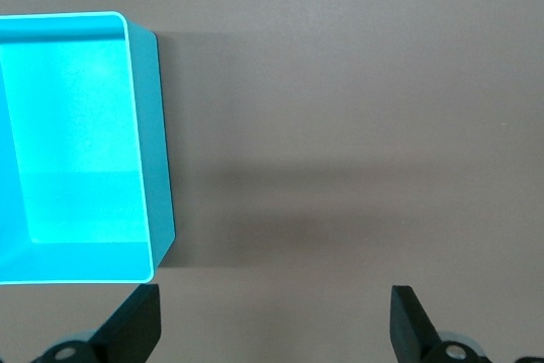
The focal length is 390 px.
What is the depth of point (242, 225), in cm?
57.0
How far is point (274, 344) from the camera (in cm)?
60.4
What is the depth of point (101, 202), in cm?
57.1
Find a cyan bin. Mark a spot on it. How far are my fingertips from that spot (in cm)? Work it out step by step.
Where the fingertips would meet: pixel (277, 294), depth ≈ 16.4 cm
Cyan bin: pixel (73, 192), depth ≈ 57.0 cm
Forward = object depth − fingertip depth = 57.0 − 16.4 = 40.6 cm
Right of the fingertips ≈ -32.6 cm
Down from the fingertips ≈ 0.6 cm
Distance = √(forward² + right² + down²) = √(40.6² + (-32.6)² + 0.6²) = 52.1 cm
